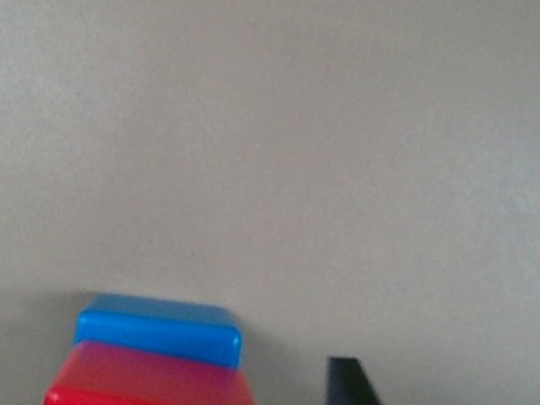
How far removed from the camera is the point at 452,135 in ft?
0.83

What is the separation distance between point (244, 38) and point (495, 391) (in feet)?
0.54

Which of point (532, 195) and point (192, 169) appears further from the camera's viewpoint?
point (532, 195)

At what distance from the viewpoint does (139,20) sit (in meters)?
0.23

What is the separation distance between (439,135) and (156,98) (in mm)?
110

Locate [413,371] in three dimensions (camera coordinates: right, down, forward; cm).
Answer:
(5.3, 6.3, 24.8)

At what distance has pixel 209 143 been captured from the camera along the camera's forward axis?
236 millimetres

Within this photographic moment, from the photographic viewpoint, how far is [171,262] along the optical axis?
0.23m

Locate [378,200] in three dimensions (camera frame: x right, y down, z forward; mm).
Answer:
(40, -1, 247)

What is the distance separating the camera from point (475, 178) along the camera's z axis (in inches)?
9.97

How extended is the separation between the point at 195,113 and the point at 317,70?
0.164ft

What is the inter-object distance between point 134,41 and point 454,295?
0.15m

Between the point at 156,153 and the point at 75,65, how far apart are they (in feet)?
0.15

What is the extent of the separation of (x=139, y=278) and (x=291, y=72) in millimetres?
97

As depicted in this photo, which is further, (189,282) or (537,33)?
(537,33)

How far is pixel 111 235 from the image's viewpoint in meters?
0.23

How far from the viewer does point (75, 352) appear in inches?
6.84

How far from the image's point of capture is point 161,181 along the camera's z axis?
23.4cm

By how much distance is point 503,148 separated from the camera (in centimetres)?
25.5

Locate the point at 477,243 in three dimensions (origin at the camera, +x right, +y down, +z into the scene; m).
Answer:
(0.079, 0.015, 0.253)
